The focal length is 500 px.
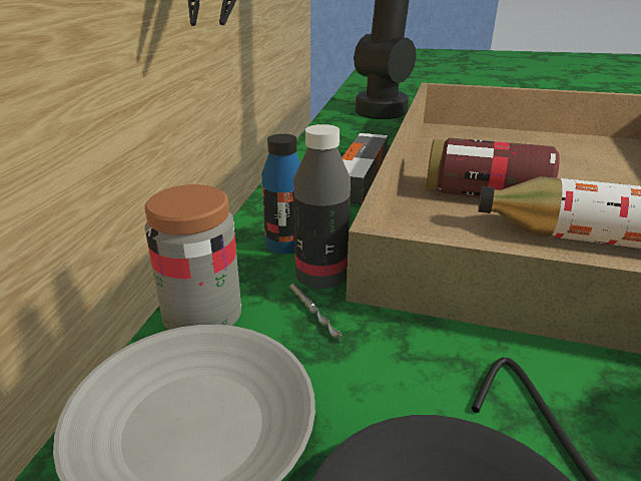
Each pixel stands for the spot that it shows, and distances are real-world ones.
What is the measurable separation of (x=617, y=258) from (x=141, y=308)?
71.8 cm

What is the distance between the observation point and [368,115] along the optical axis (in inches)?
39.09

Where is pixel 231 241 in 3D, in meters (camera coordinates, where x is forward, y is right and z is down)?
(0.399, -0.072, 0.000)

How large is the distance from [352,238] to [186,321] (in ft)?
0.516

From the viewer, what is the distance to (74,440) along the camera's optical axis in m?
0.309

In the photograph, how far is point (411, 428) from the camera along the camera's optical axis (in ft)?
1.064

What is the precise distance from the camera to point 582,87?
1.215 meters

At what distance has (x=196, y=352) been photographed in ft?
1.278

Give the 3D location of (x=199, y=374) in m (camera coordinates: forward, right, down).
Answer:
(0.380, -0.094, 0.104)

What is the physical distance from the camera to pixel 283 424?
0.331 metres

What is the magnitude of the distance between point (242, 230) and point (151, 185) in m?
0.342

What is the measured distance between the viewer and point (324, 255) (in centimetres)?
46.9

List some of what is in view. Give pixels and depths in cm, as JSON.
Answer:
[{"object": "plate", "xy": [188, 411], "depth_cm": 34.9}, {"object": "bottle", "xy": [594, 211], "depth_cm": 52.7}, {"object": "jar", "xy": [487, 164], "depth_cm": 62.0}]

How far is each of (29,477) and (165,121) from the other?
2.230ft

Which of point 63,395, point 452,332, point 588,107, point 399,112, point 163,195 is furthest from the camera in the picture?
point 399,112

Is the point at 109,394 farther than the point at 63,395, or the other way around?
the point at 63,395

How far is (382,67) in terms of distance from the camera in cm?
94.4

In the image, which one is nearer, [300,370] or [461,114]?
[300,370]
